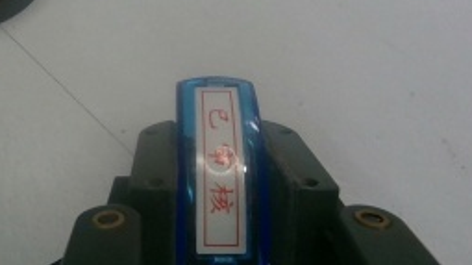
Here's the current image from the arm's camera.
### the red-lettered white label, width
Reply in plain English.
Approximately 1 cm.

### What's the range from the camera to the red-lettered white label? Reply in plain English.
Around 8 cm.

